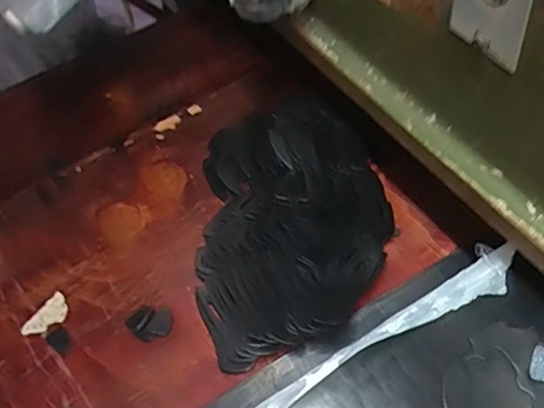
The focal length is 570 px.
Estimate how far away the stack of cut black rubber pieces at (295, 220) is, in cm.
53.5
